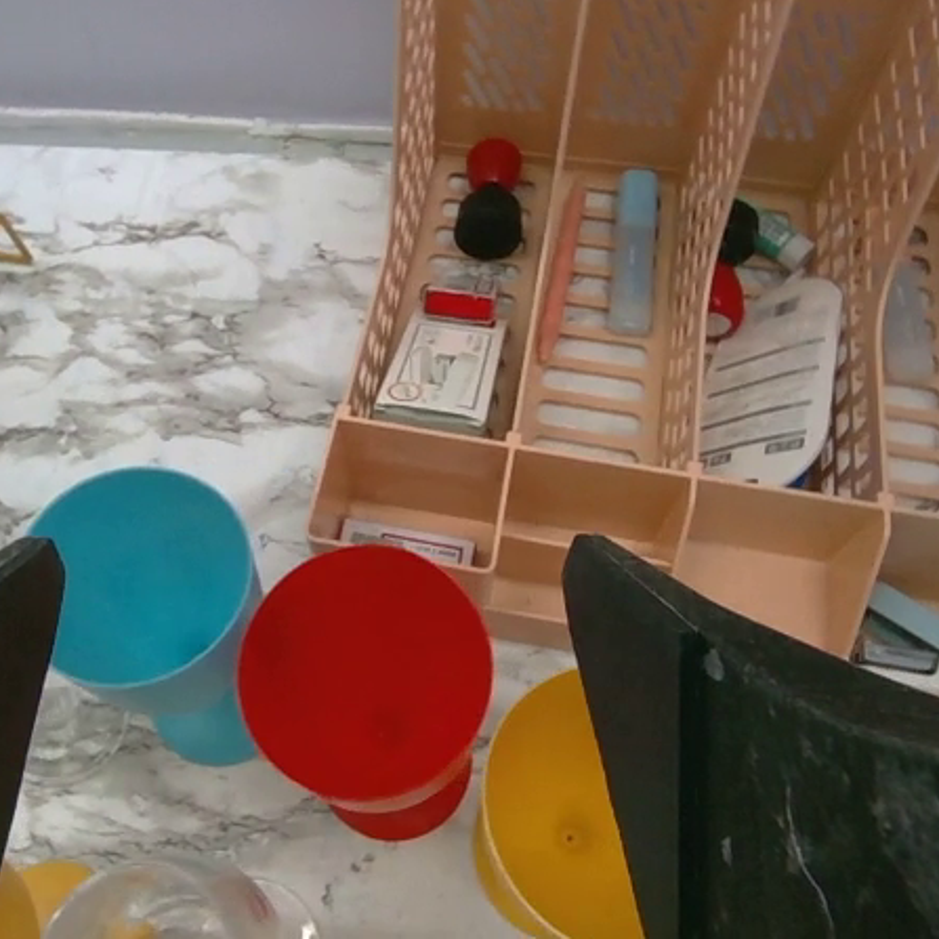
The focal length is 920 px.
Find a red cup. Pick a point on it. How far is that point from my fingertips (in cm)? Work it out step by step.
Where the fingertips would meet: at (315, 556), depth ~ 14.9 cm
Red cup: at (364, 664), depth ~ 33.2 cm
Ahead = object depth - fingertip depth = 33.2 - 14.9 = 18.3 cm
Right of the fingertips ~ 1.1 cm
Down from the fingertips ~ 6.3 cm
Straight-line distance = sqrt(ahead**2 + right**2 + down**2) = sqrt(18.3**2 + 1.1**2 + 6.3**2) = 19.4 cm
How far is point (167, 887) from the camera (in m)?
0.27
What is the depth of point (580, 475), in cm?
41.4
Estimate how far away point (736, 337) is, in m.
0.51
